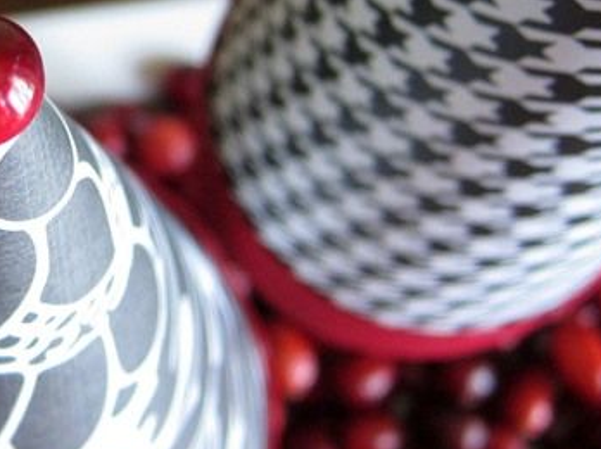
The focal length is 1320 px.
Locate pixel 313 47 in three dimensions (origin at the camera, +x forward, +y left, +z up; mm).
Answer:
(252, -2, 33)

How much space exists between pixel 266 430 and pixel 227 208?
0.05 m

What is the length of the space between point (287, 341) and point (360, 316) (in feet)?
0.09

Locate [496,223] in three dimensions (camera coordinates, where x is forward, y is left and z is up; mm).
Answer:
(262, -38, 0)

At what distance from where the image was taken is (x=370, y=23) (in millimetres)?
234

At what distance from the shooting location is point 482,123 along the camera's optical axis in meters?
0.23

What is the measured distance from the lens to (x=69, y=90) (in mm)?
379

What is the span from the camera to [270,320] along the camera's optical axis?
0.36m

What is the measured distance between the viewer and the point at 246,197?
0.31m

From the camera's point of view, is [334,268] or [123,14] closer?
[334,268]

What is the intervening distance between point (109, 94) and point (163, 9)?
3cm

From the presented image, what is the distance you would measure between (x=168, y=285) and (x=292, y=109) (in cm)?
8

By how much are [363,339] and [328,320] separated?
0.04 feet

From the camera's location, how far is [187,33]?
1.25ft

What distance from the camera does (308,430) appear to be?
36cm

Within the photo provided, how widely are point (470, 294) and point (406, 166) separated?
0.06 m

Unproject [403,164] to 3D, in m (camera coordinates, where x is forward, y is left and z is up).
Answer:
(0.25, -0.02, 0.01)

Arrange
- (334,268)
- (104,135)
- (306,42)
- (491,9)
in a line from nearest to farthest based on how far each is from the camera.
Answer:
(491,9) < (306,42) < (334,268) < (104,135)

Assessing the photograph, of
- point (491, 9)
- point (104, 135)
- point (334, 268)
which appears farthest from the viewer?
point (104, 135)

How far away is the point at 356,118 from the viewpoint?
254mm

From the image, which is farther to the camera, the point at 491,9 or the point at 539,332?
the point at 539,332

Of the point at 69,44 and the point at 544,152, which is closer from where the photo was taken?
the point at 544,152

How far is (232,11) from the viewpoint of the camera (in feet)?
0.98
